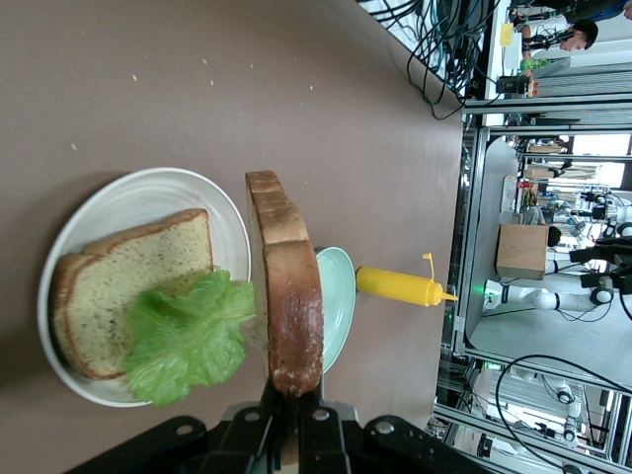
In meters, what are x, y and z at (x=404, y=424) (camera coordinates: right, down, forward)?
(0.025, 0.054, 0.112)

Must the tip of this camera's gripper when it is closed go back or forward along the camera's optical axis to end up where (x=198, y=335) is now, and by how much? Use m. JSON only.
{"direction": "forward", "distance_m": 0.156}

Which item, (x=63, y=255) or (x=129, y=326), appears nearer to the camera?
(x=63, y=255)

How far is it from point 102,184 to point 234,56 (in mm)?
193

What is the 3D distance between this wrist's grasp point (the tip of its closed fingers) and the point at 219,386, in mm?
309

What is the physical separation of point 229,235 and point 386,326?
2.034 ft

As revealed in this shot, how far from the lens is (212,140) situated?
0.381 m

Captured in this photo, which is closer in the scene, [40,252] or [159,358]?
[40,252]

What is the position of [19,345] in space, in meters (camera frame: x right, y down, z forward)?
(-0.205, 0.071, 0.259)

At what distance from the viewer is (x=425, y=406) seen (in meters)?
1.417

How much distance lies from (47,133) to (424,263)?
1033 millimetres

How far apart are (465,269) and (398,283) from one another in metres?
1.603

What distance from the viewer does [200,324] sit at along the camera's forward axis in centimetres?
32.0

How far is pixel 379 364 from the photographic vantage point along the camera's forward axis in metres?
0.911

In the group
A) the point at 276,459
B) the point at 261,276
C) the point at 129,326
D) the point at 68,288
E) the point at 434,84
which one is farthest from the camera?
the point at 434,84

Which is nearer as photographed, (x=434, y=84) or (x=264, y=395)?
(x=264, y=395)

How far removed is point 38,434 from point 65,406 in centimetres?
2.3

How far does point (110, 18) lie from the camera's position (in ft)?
0.922

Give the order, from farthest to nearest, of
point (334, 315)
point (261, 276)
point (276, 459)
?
point (334, 315)
point (261, 276)
point (276, 459)

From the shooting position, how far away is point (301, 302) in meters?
0.128

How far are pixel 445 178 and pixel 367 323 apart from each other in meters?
0.660

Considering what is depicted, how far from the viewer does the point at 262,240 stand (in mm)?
135

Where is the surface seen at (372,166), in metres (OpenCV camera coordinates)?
(0.102, -0.143, 0.729)

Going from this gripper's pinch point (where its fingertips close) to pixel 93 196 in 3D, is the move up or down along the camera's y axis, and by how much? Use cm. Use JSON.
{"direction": "up", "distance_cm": 9.4}

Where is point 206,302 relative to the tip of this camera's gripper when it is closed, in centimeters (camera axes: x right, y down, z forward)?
(-8.4, -1.1, 15.6)

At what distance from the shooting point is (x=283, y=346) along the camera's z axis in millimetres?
126

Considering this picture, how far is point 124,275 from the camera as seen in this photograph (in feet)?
0.966
